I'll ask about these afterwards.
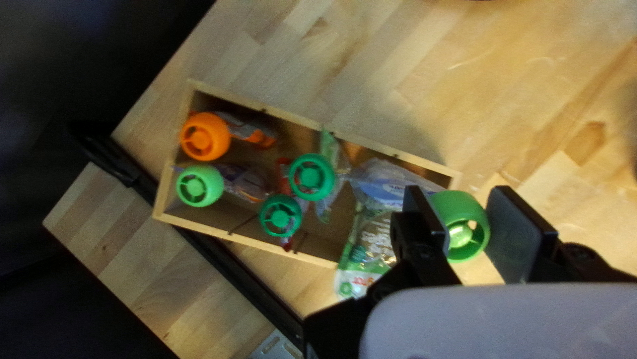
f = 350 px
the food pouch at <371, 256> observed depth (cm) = 31.5
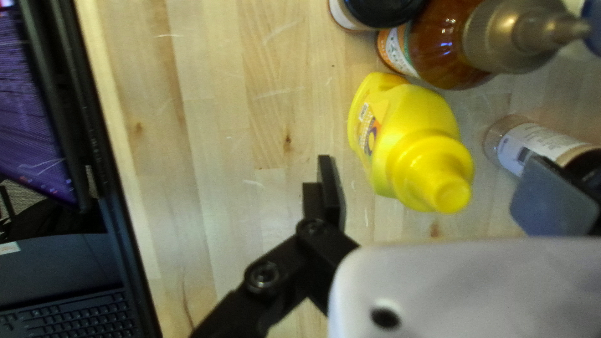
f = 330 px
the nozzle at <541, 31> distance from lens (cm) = 11.5
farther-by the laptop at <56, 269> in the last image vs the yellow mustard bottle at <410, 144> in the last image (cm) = 43.5
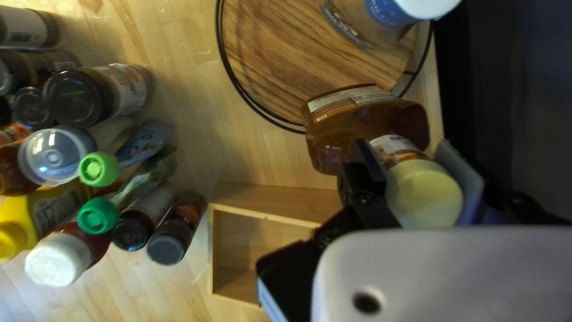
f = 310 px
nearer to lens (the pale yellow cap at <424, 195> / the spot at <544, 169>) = pale yellow cap at <424, 195>
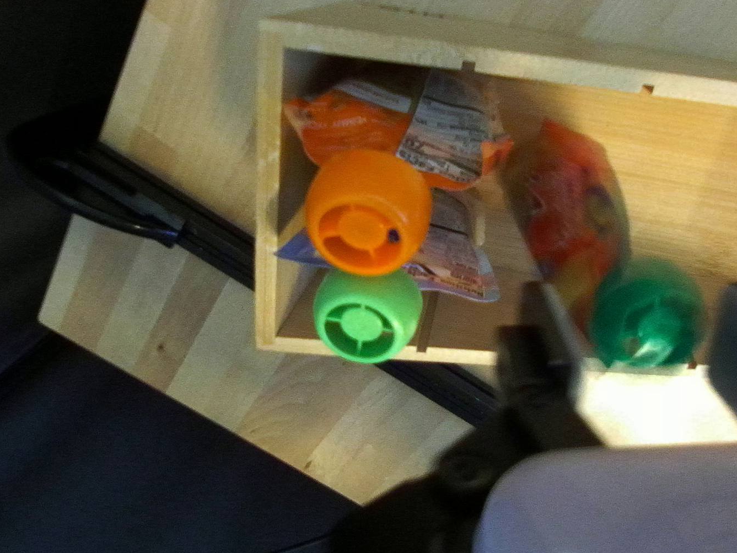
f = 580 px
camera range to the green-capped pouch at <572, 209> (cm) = 18.8
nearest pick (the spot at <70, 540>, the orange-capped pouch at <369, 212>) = orange-capped pouch at <369, 212>
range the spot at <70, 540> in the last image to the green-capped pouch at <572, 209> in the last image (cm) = 65.2
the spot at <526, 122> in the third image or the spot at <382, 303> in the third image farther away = spot at <526, 122> in the third image
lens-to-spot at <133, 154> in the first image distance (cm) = 42.4
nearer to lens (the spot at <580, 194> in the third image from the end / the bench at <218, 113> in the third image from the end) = spot at <580, 194> in the third image from the end
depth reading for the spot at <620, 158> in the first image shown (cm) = 36.1
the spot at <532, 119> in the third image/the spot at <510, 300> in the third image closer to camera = spot at <510, 300> in the third image
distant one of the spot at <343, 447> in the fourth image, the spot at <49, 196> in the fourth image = spot at <343, 447> in the fourth image
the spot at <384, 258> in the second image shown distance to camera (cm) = 8.8
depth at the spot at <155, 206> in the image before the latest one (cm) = 38.6
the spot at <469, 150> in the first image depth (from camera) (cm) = 37.9
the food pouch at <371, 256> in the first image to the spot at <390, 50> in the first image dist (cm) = 22.3
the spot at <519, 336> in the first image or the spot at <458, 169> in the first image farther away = spot at <458, 169> in the first image
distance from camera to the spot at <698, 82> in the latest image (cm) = 19.2
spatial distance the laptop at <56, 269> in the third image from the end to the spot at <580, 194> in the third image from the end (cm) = 74.0
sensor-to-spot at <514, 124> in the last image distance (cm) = 28.0
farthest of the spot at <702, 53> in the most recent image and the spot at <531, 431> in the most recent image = spot at <702, 53> in the most recent image
